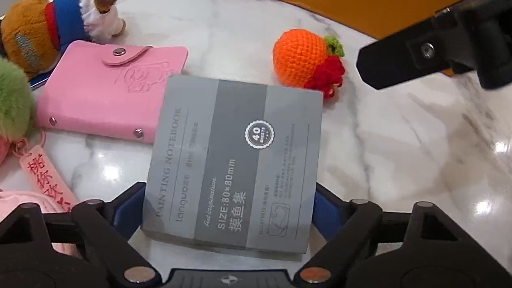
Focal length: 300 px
Operator: Across, is the grey square painting notebook near (235, 161) bigger than 2 in?
Robot: Yes.
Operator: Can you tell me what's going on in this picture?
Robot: A gripper is around a grey square painting notebook on a white marbled surface, with a pink snap-closed case, a small orange crocheted item and some plush toys nearby.
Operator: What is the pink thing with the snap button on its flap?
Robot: It looks like a small pink wallet or card holder with metal snaps.
Operator: What's the range from the camera to the grey square painting notebook near (235, 161)? Report lengths in inches.
Robot: 5.3 in.
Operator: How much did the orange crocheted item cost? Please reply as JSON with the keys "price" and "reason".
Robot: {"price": null, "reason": "The photo shows no price for the orange crocheted item, so I can't tell what it cost."}
